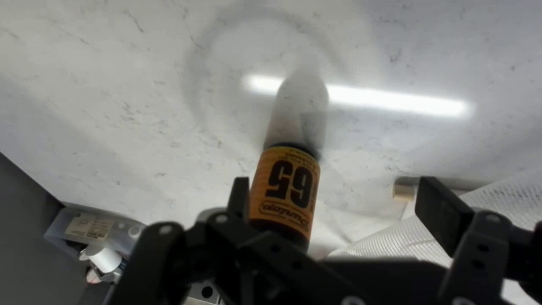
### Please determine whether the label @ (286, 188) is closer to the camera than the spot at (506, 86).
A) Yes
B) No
B) No

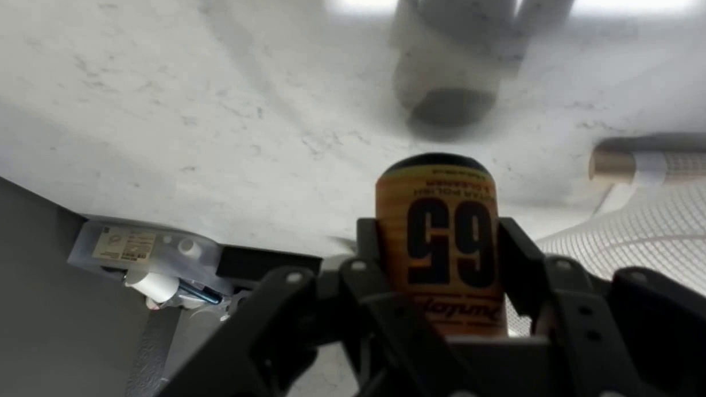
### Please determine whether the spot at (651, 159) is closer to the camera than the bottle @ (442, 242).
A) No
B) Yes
A) No

